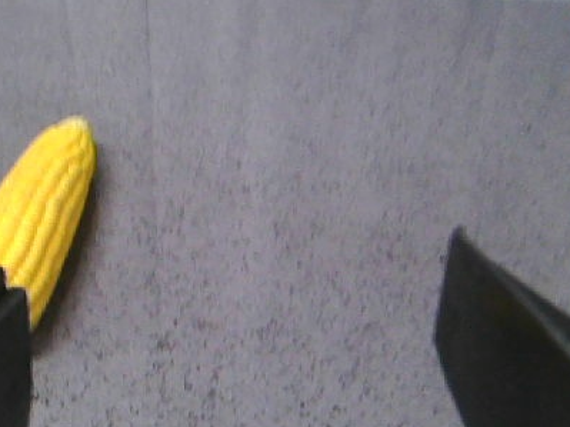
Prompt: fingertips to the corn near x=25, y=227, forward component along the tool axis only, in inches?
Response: 8.5 inches

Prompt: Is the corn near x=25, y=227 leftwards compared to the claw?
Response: Yes

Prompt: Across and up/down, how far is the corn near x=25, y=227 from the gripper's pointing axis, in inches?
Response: 4.0 inches left, 4.2 inches down

